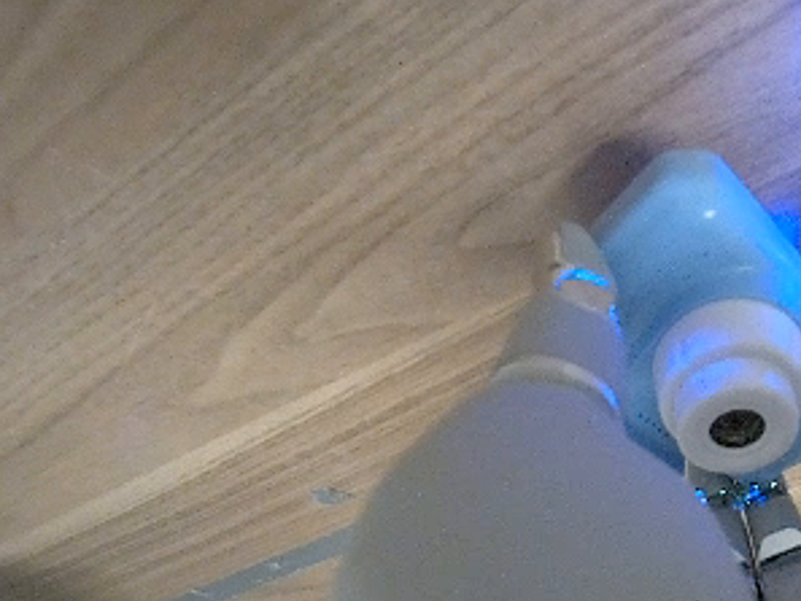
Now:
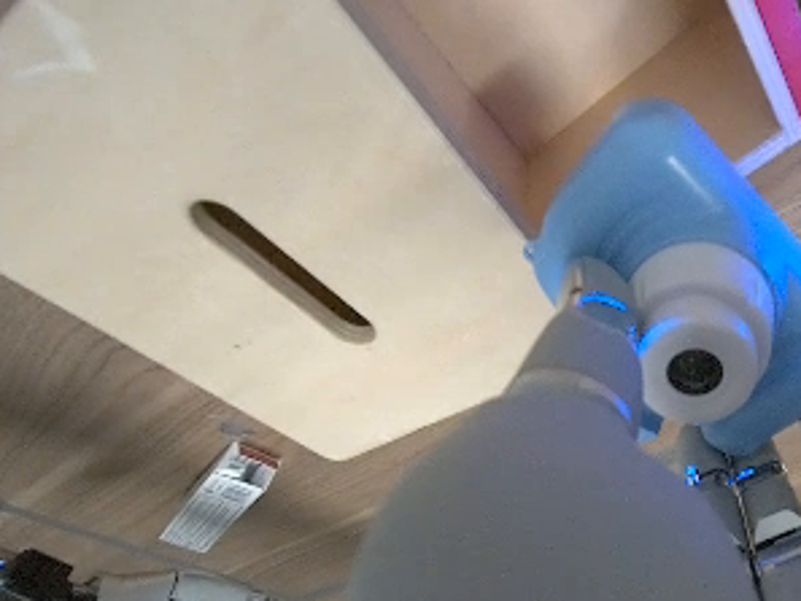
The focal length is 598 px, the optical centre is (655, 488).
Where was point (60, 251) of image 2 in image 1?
out of view
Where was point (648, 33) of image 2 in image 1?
out of view
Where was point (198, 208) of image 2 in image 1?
out of view
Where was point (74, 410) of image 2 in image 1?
out of view
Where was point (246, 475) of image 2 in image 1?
out of view
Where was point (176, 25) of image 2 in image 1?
out of view
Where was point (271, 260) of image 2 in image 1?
out of view
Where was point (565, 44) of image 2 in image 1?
out of view
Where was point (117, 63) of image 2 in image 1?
out of view
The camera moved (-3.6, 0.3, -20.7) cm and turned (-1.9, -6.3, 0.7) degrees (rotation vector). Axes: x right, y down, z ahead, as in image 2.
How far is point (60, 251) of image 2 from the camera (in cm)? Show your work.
Match in image 1: out of view, so can't triangulate
Depth by eye ≈ 17.9 cm
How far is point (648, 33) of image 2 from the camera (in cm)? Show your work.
Match in image 1: out of view, so can't triangulate
Depth by eye ≈ 23.0 cm
